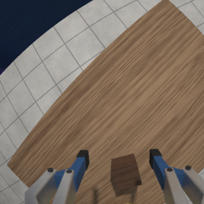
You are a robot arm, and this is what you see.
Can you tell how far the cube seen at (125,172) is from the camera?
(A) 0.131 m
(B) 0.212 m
B
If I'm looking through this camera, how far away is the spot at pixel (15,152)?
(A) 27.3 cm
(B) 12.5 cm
A
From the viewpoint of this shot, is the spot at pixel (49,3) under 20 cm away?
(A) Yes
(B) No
B
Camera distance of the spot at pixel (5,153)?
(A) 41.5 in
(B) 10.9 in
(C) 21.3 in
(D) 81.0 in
B
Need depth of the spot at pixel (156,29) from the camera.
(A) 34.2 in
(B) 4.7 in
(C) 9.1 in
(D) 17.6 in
C
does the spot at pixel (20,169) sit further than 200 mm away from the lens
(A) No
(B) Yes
B
